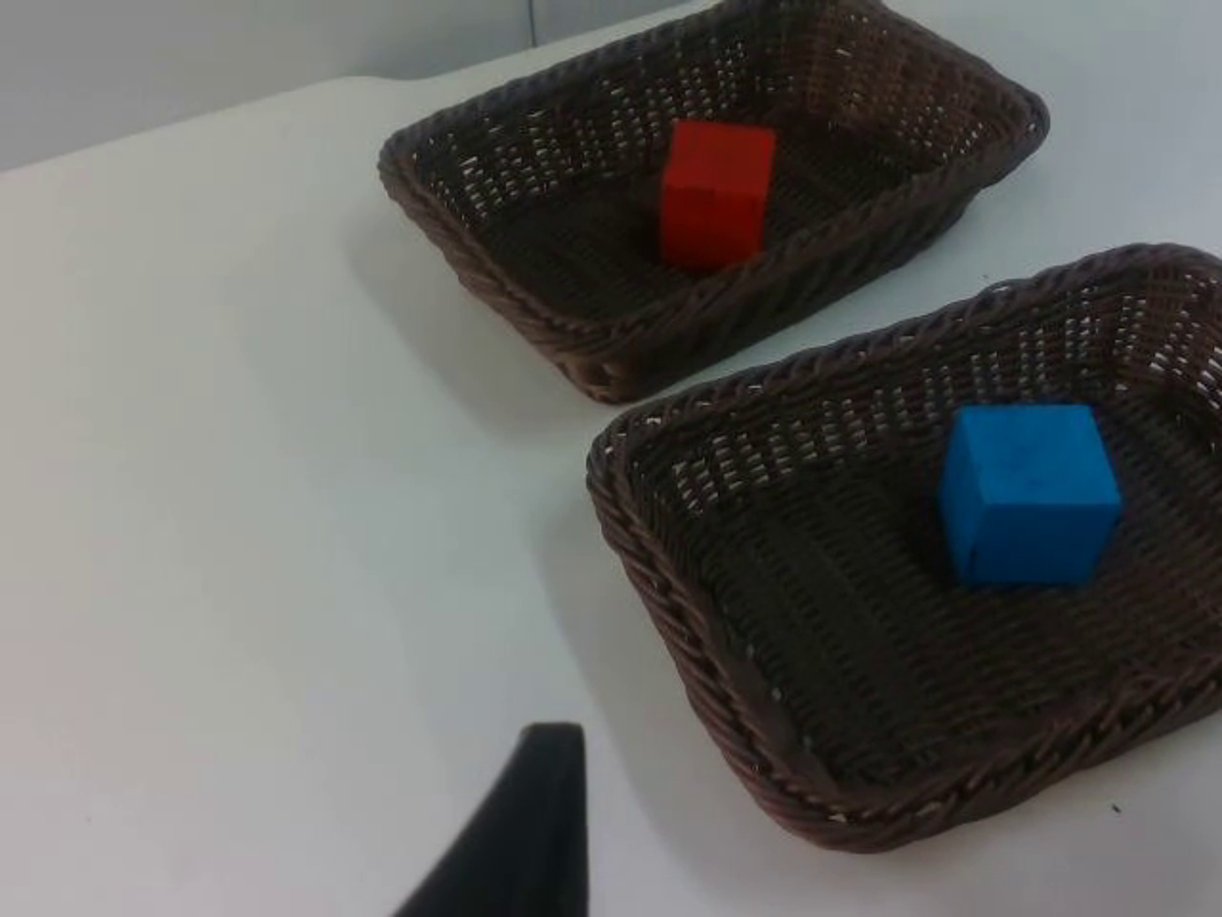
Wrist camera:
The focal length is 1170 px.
(1) If the image were flipped only top to bottom, which side of the blue cube near <1028, 497> would the red cube near <718, 167> be on, left or right?
Solution: left
(2) If the image were mirrored left-to-right, which side would the blue cube near <1028, 497> be on relative to the red cube near <718, 167>, left or right?
Solution: left
(3) Sorting by position in the frame with the highest in the image listed first, which of the blue cube near <1028, 497> or the red cube near <718, 167> comes first?
Solution: the red cube
